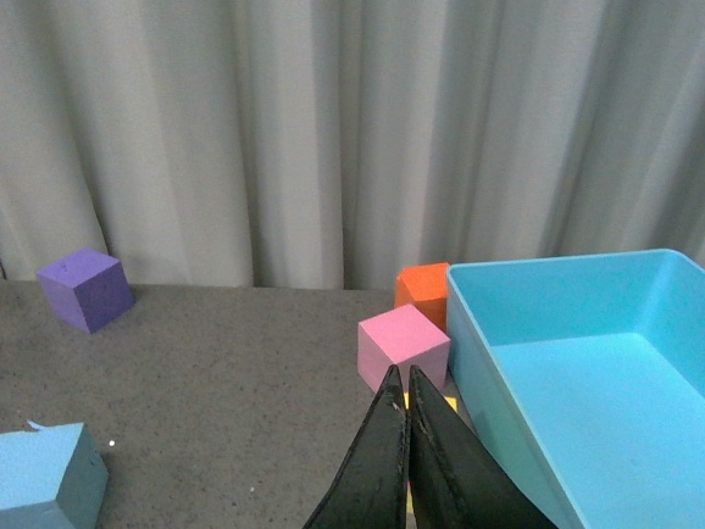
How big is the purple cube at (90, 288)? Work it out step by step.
True size ≈ 8.3 cm
Endpoints: (52, 307), (123, 272)
Size in the image = sqrt((123 - 52)^2 + (307 - 272)^2) = 79 px
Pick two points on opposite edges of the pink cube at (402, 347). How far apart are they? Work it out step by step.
True size ≈ 7.8 cm
Endpoints: (359, 347), (449, 347)
Size in the image = 449 - 359 = 90 px
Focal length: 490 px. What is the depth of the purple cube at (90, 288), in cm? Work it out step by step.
Distance from the camera = focal length * true size / size in the image = 490 * 8.3 / 79 = 51.5 cm
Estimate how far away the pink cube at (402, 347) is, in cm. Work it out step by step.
Distance from the camera = focal length * true size / size in the image = 490 * 7.8 / 90 = 42.5 cm
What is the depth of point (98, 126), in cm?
50.8
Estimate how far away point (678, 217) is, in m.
0.568
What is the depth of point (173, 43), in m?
0.429
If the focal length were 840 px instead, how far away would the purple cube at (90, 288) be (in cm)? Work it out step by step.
Distance from the camera = focal length * true size / size in the image = 840 * 8.3 / 79 = 88.3 cm
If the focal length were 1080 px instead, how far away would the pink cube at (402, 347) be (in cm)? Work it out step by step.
Distance from the camera = focal length * true size / size in the image = 1080 * 7.8 / 90 = 93.6 cm
